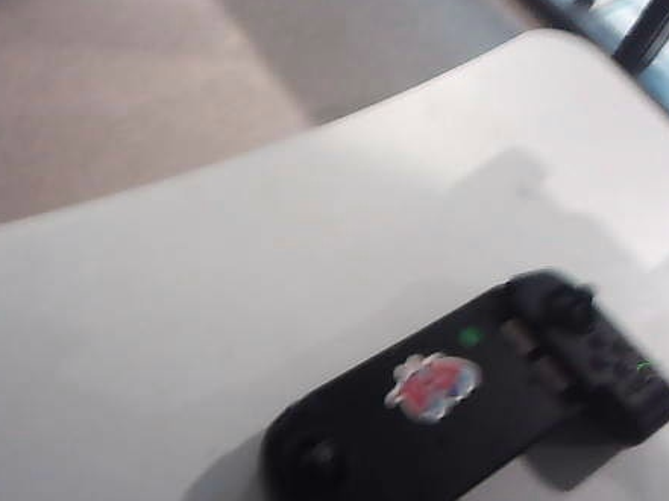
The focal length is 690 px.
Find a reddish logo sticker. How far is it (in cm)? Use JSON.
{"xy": [433, 383], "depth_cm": 36.4}
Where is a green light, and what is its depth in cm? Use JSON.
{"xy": [471, 336], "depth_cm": 38.2}
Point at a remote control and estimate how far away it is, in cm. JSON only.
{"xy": [386, 444], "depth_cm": 34.1}
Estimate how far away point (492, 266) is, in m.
0.444
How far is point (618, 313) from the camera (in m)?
0.437
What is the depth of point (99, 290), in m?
0.396
